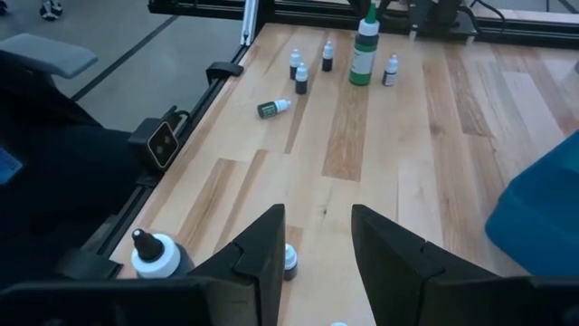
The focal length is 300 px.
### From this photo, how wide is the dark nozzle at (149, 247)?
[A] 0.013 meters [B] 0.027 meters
A

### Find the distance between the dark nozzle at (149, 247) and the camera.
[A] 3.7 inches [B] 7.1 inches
B

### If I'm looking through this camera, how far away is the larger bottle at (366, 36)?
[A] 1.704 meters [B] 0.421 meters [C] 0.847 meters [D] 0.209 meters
B

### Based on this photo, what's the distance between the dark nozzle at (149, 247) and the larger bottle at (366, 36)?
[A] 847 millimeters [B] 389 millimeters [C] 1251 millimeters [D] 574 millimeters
B

